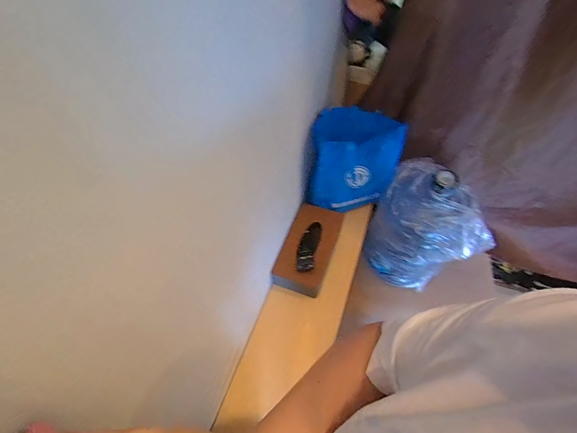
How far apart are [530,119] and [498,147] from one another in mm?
104

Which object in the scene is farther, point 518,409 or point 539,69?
point 539,69

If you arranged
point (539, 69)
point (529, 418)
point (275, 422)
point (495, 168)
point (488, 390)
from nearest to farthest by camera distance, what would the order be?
point (529, 418) < point (488, 390) < point (275, 422) < point (539, 69) < point (495, 168)

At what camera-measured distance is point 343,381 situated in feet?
1.20

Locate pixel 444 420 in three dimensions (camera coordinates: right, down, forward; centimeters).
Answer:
(11.2, 14.6, 23.9)

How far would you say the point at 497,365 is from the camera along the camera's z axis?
0.23 m

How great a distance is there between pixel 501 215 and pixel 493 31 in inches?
33.94

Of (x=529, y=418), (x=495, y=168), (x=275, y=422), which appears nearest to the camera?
(x=529, y=418)

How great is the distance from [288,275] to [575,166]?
863 mm

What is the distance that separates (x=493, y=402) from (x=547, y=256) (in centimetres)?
147.7

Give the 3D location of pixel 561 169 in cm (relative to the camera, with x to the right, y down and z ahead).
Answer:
(79.1, -13.5, 96.9)

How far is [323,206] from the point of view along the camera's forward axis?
97.9cm

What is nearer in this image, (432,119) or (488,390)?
(488,390)

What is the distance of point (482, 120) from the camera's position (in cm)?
99.6

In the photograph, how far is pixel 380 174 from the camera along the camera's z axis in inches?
36.82

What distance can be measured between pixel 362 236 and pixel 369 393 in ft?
2.09

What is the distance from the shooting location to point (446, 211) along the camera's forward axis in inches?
33.16

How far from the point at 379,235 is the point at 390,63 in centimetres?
49.5

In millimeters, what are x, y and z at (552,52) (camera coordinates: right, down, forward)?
(569, -354, 722)

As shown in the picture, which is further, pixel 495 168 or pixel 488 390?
pixel 495 168

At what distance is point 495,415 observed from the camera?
0.22 metres

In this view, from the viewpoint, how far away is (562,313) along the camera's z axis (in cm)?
22.4

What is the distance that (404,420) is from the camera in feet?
0.86
